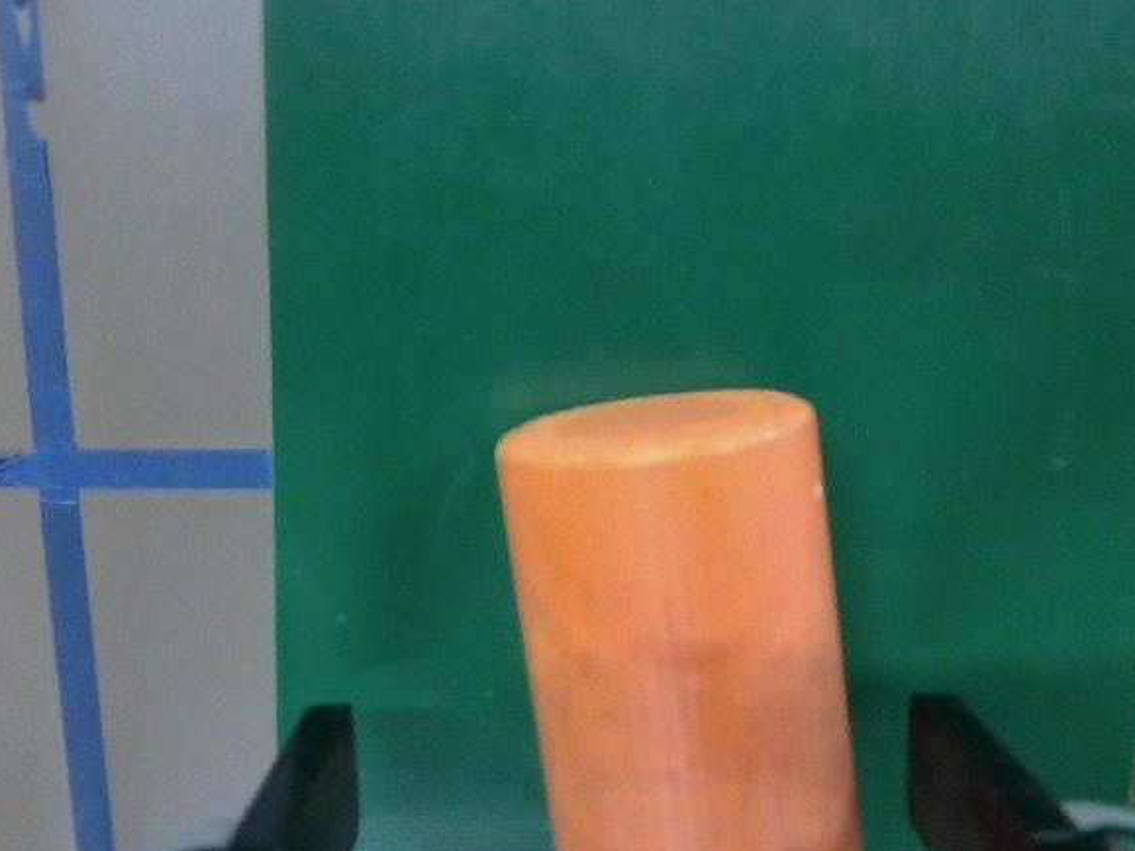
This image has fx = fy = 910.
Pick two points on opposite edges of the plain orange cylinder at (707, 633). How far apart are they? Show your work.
Physical span ≈ 4.8 cm
Endpoints: (526, 653), (838, 620)
Apparent span = √((838 − 526)² + (653 − 620)²) = 314 px
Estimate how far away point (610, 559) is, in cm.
12.6
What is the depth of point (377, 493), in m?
0.151
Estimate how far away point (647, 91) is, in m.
0.142
